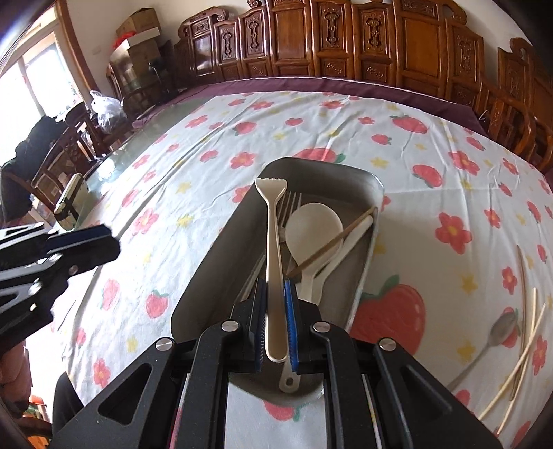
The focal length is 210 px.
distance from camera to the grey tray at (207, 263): 167 millimeters
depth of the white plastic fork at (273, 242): 142 millimeters
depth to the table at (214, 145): 377 millimeters
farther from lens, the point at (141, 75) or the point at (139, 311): The point at (141, 75)
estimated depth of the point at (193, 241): 248 millimeters
